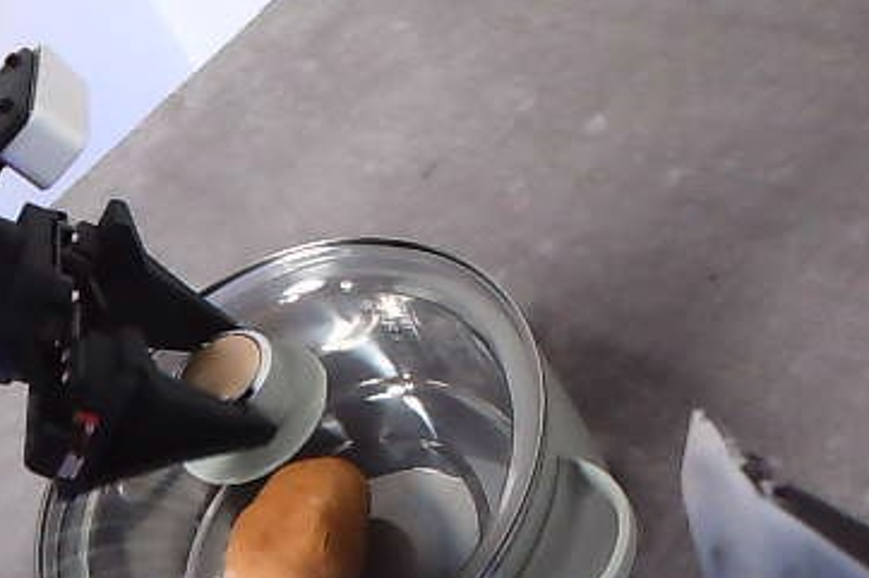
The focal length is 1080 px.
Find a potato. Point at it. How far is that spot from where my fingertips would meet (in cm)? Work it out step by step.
Where the fingertips would meet: at (320, 469), depth ≈ 13.4 cm
Potato: at (298, 538), depth ≈ 47.5 cm
Forward = object depth - fingertip depth = 47.5 - 13.4 = 34.1 cm
Right of the fingertips ≈ -1.0 cm
Down from the fingertips ≈ 9.6 cm
Total distance = √(forward² + right² + down²) = √(34.1² + (-1.0)² + 9.6²) = 35.4 cm
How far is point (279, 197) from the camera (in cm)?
83.1
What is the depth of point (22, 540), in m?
0.700
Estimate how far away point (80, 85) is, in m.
0.371
